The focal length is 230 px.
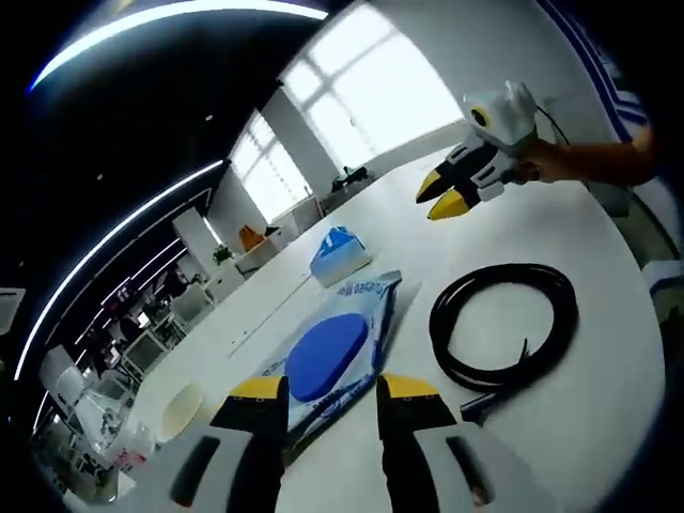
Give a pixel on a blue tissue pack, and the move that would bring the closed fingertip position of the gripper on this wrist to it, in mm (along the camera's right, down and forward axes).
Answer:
[340, 254], offset (8, -79, 273)

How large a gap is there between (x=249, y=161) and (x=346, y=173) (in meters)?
2.318

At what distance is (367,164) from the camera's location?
2.422 m

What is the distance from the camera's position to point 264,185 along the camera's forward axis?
150.19 inches

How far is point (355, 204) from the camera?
117.1 cm

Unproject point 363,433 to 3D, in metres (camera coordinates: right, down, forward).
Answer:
(0.020, 0.122, 0.137)

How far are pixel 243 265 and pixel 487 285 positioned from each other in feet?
10.456

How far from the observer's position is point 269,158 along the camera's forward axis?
332.9cm

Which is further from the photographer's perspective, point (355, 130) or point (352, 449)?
point (355, 130)

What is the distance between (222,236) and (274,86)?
3.929 metres

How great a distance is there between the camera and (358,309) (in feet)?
0.855

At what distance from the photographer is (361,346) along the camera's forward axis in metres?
0.215

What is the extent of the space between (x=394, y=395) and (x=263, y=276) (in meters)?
0.840

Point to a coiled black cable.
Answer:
(502, 322)

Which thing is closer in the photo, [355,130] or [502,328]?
[502,328]

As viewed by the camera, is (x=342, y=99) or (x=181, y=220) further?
(x=181, y=220)

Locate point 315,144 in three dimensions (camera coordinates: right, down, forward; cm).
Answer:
(-28.3, -167.5, 265.1)

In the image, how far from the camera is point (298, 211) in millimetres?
2778

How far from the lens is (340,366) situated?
20.1 cm

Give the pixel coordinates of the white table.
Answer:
(599, 235)
